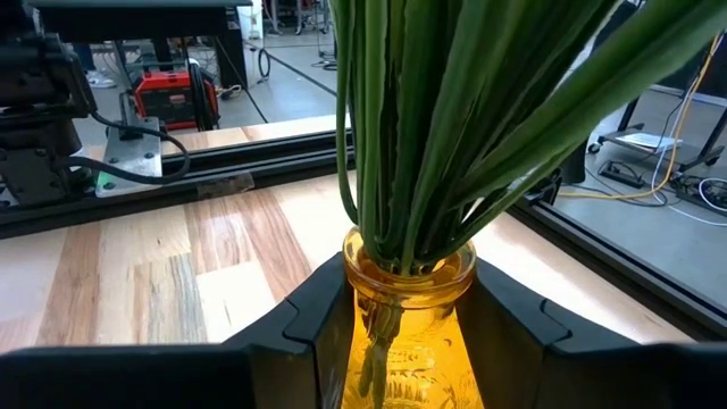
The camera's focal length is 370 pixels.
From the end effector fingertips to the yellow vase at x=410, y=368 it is 0.03 meters.
